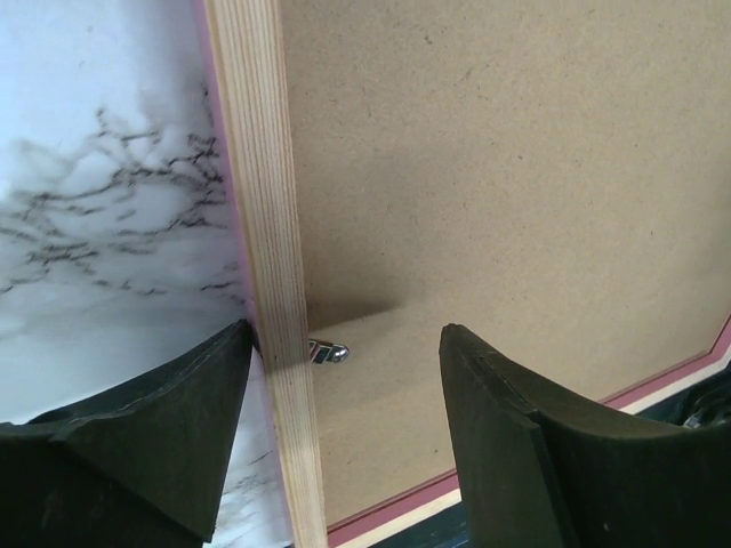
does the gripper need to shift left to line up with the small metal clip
Yep.
